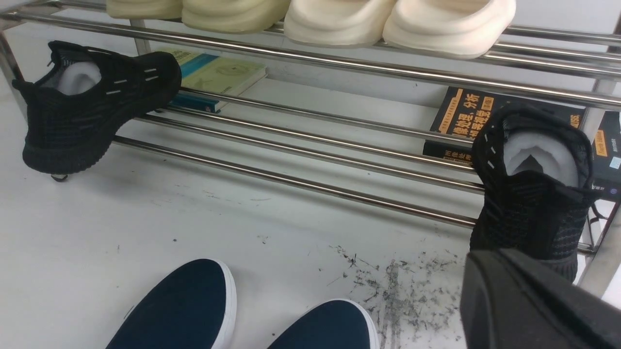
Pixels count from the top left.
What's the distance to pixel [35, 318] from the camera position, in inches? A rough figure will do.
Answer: 17
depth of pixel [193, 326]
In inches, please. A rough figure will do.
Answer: 15
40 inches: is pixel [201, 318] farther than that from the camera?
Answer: Nope
